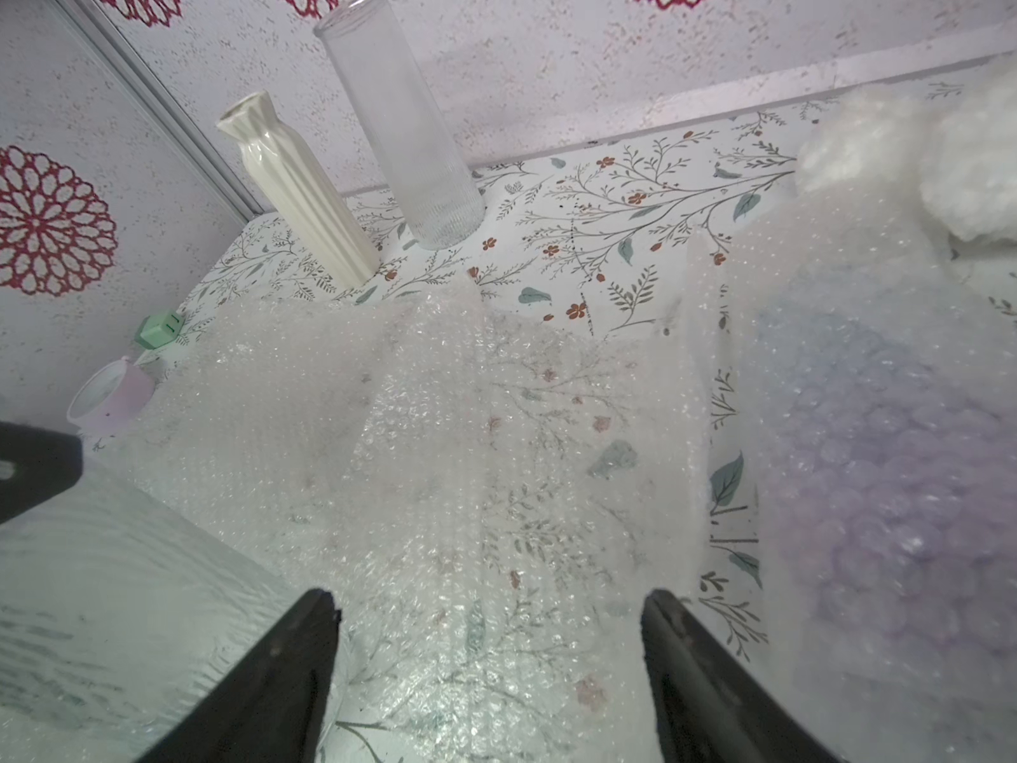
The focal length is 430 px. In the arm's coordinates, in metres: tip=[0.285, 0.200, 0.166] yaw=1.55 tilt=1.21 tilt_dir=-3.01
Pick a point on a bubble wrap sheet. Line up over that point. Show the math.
Bubble wrap sheet: pixel (444, 459)
Spot straight below the gripper: (613, 700)
Offset right in the image: about -0.096 m
Offset up in the image: about 0.137 m
Image right, in the arm's axes = (cos(yaw), sin(yaw)) = (cos(1.55), sin(1.55)) = (0.021, 1.000)
Image up, in the arm's axes = (-sin(yaw), cos(yaw)) = (-1.000, 0.021)
Move = offset right * image right + offset up * image up = -0.096 * (0.021, 1.000) + 0.137 * (-1.000, 0.021) = (-0.139, -0.093) m
Target = tip + move = (0.285, 0.200) + (-0.139, -0.093) = (0.146, 0.107) m
Distance to move = sqrt((-0.139)^2 + (-0.093)^2) = 0.167 m
Lined up before moving (within 0.02 m)? 0.167 >= 0.02, so no
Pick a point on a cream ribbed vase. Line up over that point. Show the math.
Cream ribbed vase: pixel (279, 160)
Spot straight below the gripper: (613, 700)
Offset right in the image: about -0.206 m
Offset up in the image: about 0.366 m
Image right, in the arm's axes = (cos(yaw), sin(yaw)) = (cos(1.55), sin(1.55)) = (0.021, 1.000)
Image up, in the arm's axes = (-sin(yaw), cos(yaw)) = (-1.000, 0.021)
Move = offset right * image right + offset up * image up = -0.206 * (0.021, 1.000) + 0.366 * (-1.000, 0.021) = (-0.370, -0.198) m
Target = tip + move = (0.285, 0.200) + (-0.370, -0.198) = (-0.085, 0.002) m
Distance to move = sqrt((-0.370)^2 + (-0.198)^2) = 0.420 m
Lined up before moving (within 0.02 m)? 0.420 >= 0.02, so no
